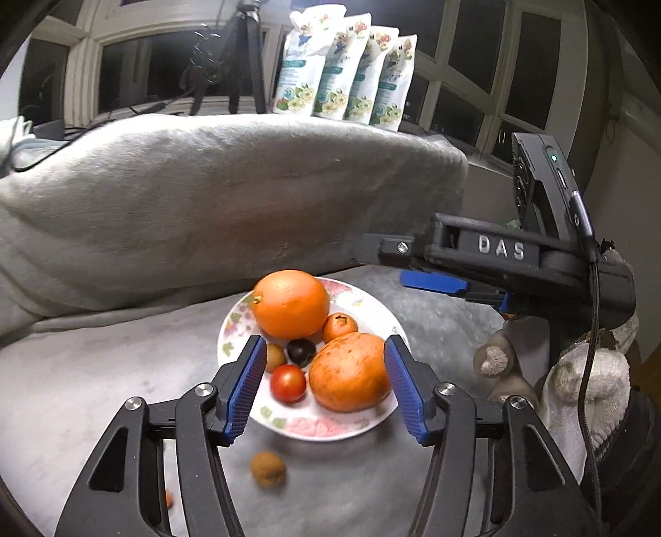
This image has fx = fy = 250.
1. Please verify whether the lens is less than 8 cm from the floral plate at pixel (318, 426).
no
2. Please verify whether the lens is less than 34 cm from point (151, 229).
yes
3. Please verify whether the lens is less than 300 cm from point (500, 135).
yes
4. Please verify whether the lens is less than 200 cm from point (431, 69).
yes
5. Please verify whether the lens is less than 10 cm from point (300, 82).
no
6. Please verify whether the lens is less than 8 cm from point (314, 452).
no
